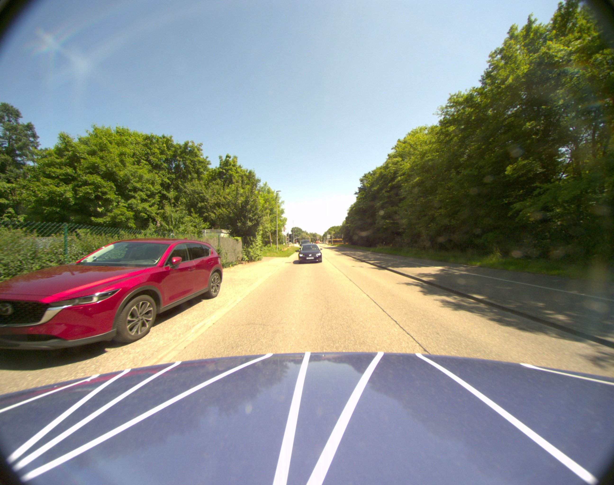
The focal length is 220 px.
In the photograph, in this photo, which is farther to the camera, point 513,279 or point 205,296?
point 513,279

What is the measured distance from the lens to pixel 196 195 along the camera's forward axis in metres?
25.2

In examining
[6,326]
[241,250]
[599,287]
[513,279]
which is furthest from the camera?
[241,250]

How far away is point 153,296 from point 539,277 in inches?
501

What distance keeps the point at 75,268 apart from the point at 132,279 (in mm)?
1457

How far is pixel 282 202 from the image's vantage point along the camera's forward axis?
33.4m

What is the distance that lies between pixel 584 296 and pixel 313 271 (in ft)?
32.1

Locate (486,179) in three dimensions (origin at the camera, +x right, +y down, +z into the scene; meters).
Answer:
(10.14, -3.74, 12.25)

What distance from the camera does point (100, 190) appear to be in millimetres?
16995

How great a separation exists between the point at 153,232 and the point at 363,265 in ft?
68.3

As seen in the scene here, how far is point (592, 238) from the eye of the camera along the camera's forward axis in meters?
9.27

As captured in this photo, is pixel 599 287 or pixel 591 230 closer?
pixel 599 287

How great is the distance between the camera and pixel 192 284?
500 cm

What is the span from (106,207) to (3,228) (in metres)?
19.7

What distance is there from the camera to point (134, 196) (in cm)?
1922

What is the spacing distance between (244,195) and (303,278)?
790 centimetres

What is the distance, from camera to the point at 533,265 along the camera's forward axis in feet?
33.2

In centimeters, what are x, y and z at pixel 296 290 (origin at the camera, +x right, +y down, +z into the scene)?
(-41, 161, 760)

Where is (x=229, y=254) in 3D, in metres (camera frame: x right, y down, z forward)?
(-4.60, 0.58, 12.57)

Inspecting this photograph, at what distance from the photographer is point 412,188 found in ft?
76.0

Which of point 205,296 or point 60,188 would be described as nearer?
point 205,296

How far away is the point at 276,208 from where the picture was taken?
3166cm

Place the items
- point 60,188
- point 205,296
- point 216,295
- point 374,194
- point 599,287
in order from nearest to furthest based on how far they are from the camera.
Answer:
point 205,296 → point 216,295 → point 599,287 → point 60,188 → point 374,194
